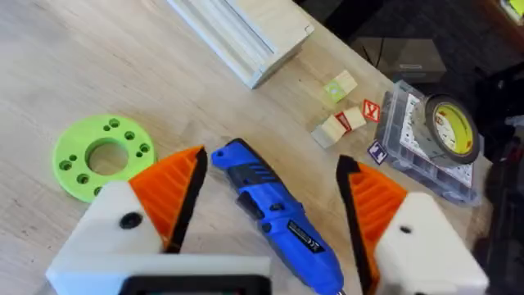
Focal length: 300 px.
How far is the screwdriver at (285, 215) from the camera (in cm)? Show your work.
True span: about 5.1 cm
Endpoints: (263, 232), (300, 204)
Span in pixels = sqrt((300 - 263)^2 + (232 - 204)^2) = 46 px
Distance = focal length * true span / span in pixels = 300 * 5.1 / 46 = 33.3 cm
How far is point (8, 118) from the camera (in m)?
0.28
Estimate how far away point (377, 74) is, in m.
0.51
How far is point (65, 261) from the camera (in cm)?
12.1
